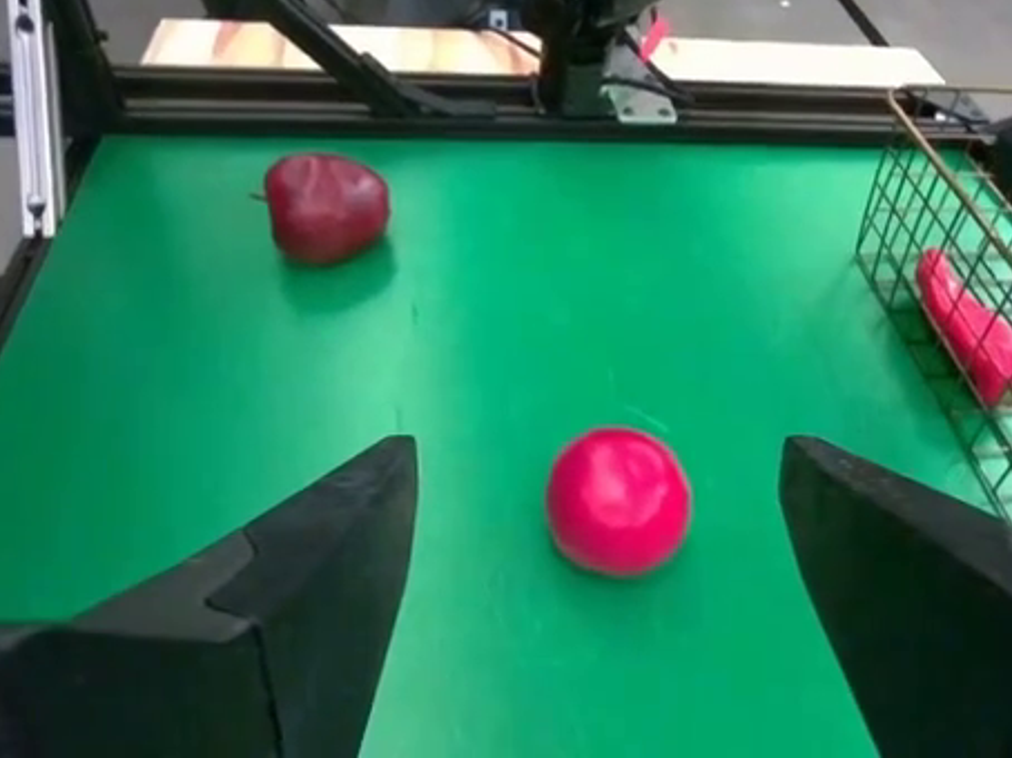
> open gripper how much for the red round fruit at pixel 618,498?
66 millimeters
